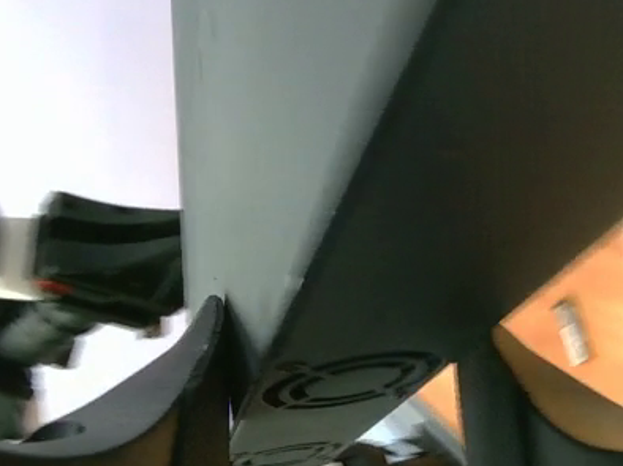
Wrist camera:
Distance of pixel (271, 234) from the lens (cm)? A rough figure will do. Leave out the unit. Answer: 9
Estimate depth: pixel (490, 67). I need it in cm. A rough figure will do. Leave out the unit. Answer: 5
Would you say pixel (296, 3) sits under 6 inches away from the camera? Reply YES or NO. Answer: YES
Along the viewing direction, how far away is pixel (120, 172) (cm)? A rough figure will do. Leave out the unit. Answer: 89
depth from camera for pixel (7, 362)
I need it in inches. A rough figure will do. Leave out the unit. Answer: 18
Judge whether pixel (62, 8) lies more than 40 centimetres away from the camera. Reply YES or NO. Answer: YES
